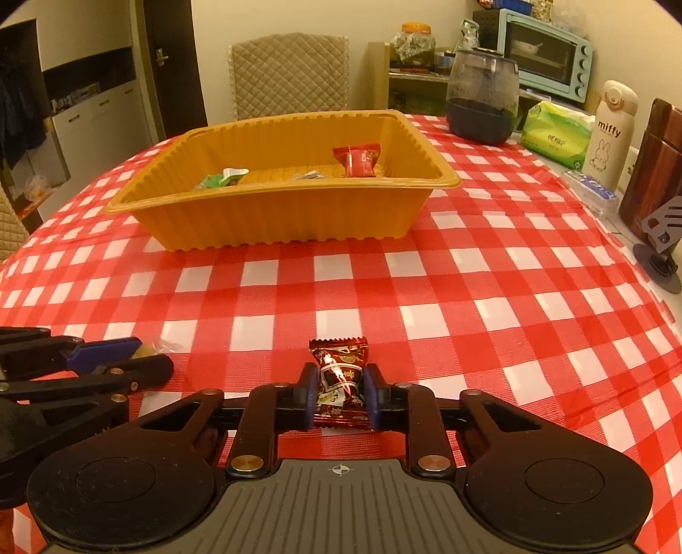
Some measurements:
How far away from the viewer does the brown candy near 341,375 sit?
134 mm
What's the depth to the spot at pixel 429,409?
80 mm
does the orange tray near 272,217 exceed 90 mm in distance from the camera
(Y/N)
Y
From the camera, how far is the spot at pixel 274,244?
258 mm
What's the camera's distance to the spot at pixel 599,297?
208 mm
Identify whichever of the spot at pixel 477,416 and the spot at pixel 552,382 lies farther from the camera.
the spot at pixel 552,382
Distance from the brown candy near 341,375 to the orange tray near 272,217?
140 mm
